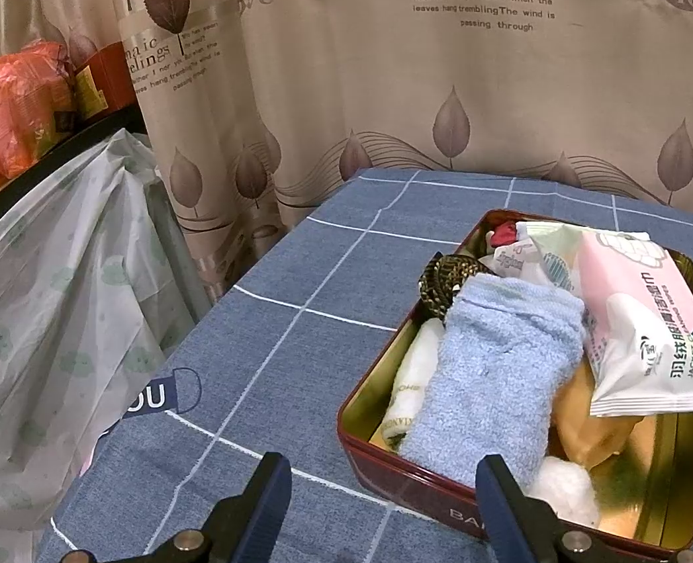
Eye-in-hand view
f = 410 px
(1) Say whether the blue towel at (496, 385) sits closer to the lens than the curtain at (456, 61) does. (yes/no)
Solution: Yes
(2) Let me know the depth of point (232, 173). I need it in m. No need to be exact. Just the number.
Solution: 0.65
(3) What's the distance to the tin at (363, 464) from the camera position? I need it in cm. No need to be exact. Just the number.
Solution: 18
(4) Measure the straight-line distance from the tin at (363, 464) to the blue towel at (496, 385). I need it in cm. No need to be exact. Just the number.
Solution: 7
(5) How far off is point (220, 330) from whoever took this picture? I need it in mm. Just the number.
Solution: 321
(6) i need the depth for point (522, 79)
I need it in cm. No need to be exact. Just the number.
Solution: 39
